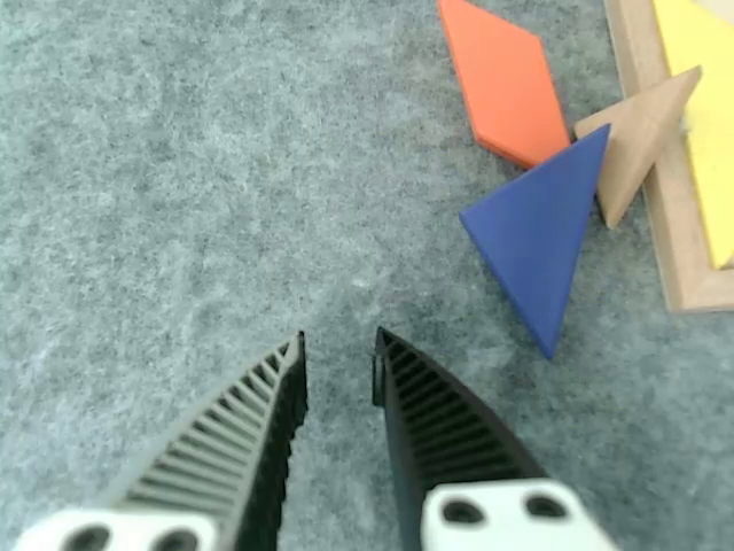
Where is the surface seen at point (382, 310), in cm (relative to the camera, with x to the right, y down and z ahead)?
(0.5, 1.1, 15.3)

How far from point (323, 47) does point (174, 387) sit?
0.387 ft

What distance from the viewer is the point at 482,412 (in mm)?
96

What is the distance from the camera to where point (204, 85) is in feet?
0.562

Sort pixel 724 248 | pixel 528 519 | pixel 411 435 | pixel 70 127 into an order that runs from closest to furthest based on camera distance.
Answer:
pixel 528 519 < pixel 411 435 < pixel 724 248 < pixel 70 127

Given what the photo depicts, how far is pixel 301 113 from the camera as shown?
0.552 ft

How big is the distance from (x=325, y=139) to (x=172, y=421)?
0.097m

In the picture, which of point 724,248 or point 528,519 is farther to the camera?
point 724,248

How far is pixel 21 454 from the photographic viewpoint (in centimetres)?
14.8

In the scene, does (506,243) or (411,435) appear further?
(506,243)

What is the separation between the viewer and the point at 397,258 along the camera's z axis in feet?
0.513

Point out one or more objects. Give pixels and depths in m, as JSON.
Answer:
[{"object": "dark blue triangle", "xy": [546, 234], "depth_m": 0.143}, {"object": "orange parallelogram", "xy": [504, 77], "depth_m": 0.156}, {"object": "tan triangle", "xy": [638, 138], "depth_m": 0.145}]

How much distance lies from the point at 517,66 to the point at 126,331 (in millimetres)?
141

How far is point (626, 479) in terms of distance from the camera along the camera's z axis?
14.0 cm

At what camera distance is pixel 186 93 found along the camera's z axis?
171mm

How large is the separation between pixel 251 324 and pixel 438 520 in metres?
0.096

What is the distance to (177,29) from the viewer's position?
0.176 metres

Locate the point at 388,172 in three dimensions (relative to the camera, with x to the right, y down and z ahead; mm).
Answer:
(7, -32, 163)
